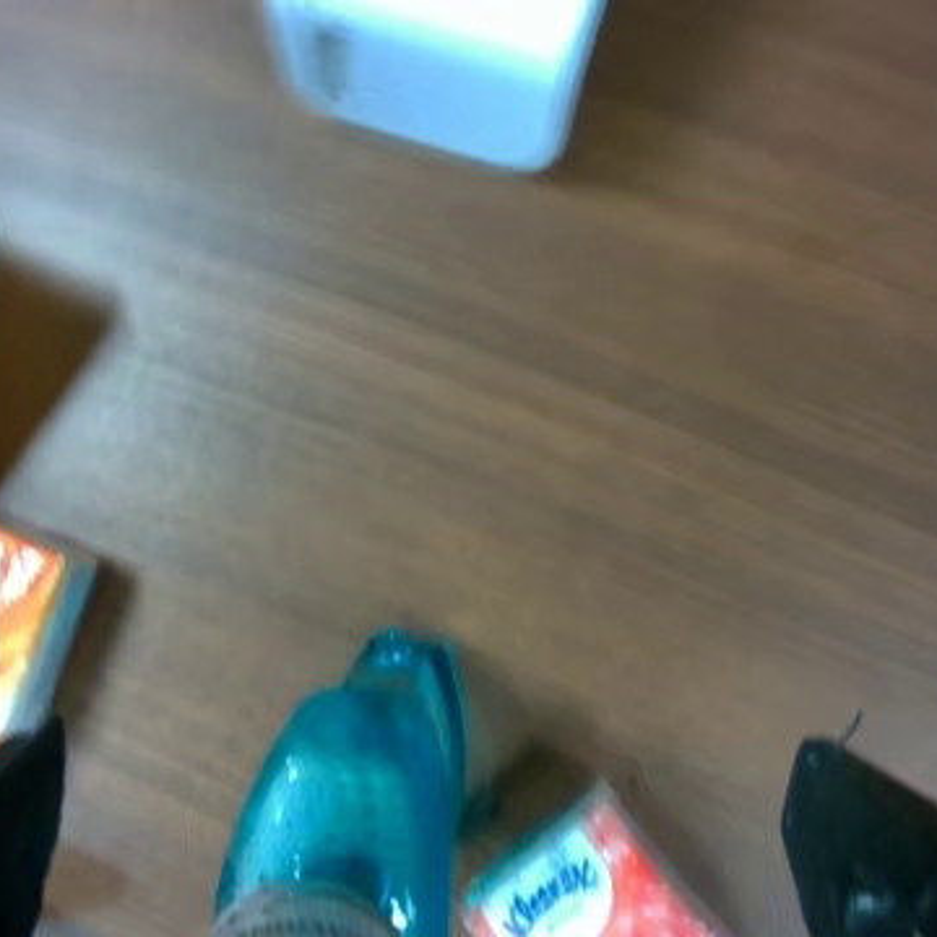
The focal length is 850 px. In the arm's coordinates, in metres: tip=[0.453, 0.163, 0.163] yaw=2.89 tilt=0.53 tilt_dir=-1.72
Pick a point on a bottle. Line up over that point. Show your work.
Bottle: pixel (365, 797)
Going straight down, the gripper lands at: (454, 629)
Offset right in the image ≈ -0.011 m
Offset up in the image ≈ -0.014 m
Image right, in the arm's axes = (cos(yaw), sin(yaw)) = (cos(2.89), sin(2.89)) = (-0.969, 0.249)
Image up, in the arm's axes = (-sin(yaw), cos(yaw)) = (-0.249, -0.969)
Move = offset right × image right + offset up × image up = -0.011 × (-0.969, 0.249) + (-0.014) × (-0.249, -0.969) = (0.014, 0.011) m
Goal = tip + move = (0.453, 0.163) + (0.014, 0.011) = (0.467, 0.174) m
Distance to move = √(0.014² + 0.011²) = 0.018 m
Lined up before the move (within 0.02 m)? 0.018 < 0.02, so yes
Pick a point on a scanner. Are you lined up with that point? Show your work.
Scanner: pixel (435, 63)
Going straight down, the gripper lands at: (454, 629)
Offset right in the image ≈ -0.004 m
Offset up in the image ≈ 0.158 m
Image right, in the arm's axes = (cos(yaw), sin(yaw)) = (cos(2.89), sin(2.89)) = (-0.969, 0.249)
Image up, in the arm's axes = (-sin(yaw), cos(yaw)) = (-0.249, -0.969)
Move = offset right × image right + offset up × image up = -0.004 × (-0.969, 0.249) + 0.158 × (-0.249, -0.969) = (-0.035, -0.154) m
Goal = tip + move = (0.453, 0.163) + (-0.035, -0.154) = (0.418, 0.009) m
Distance to move = √((-0.035)² + (-0.154)²) = 0.158 m
Lined up (within 0.02 m)? 0.158 ≥ 0.02, so no
